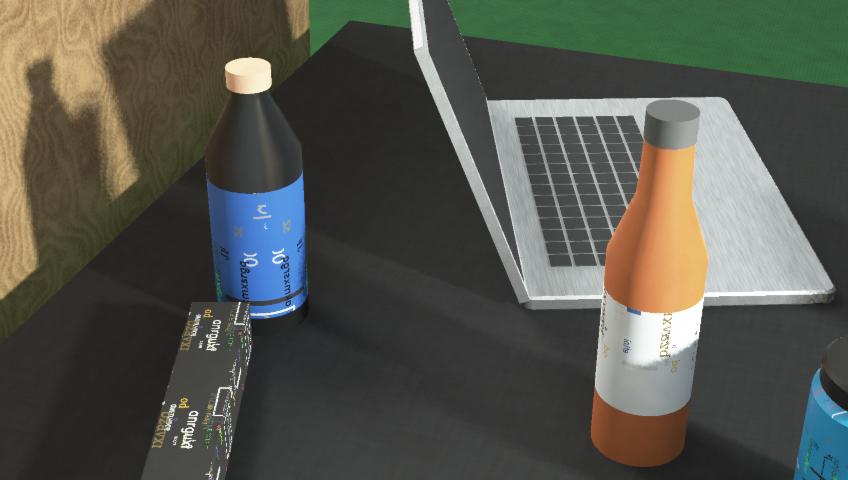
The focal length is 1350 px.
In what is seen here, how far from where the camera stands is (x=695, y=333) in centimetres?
80.8

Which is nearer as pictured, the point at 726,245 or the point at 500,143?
the point at 726,245

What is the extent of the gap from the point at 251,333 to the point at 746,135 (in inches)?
20.61

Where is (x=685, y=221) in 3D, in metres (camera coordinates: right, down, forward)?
(0.149, -0.011, 0.771)

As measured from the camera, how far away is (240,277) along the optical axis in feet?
3.093

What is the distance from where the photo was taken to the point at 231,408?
856mm

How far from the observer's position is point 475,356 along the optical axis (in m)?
0.946

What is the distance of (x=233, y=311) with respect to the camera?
3.034ft

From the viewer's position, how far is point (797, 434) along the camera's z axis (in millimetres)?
873

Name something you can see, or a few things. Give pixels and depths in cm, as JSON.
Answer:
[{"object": "laptop", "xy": [587, 181], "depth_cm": 114.4}]

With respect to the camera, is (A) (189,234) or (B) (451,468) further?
(A) (189,234)

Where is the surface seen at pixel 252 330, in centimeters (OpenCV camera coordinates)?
(-12.3, 6.5, 96.4)

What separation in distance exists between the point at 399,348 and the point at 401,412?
0.240 feet

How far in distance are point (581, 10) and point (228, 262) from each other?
2.443m

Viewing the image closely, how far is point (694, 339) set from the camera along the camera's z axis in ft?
2.658

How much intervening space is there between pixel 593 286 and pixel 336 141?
1.101ft

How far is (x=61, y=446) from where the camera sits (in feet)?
2.816

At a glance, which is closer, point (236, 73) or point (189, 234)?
point (236, 73)
